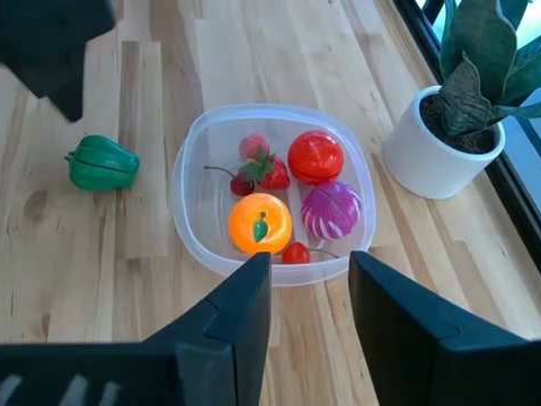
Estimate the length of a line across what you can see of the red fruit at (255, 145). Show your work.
Real span: about 3.0 cm
Edge pixels: (239, 152), (266, 141)
Span in the image = sqrt((266 - 239)^2 + (152 - 141)^2) = 29 px
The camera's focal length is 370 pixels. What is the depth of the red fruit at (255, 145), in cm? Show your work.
Distance from the camera = focal length * real span / span in the image = 370 * 3.0 / 29 = 38.3 cm
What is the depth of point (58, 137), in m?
0.35
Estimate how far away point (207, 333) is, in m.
0.06
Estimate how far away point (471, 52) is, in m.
0.27
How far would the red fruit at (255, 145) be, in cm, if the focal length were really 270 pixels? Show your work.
Distance from the camera = focal length * real span / span in the image = 270 * 3.0 / 29 = 27.9 cm
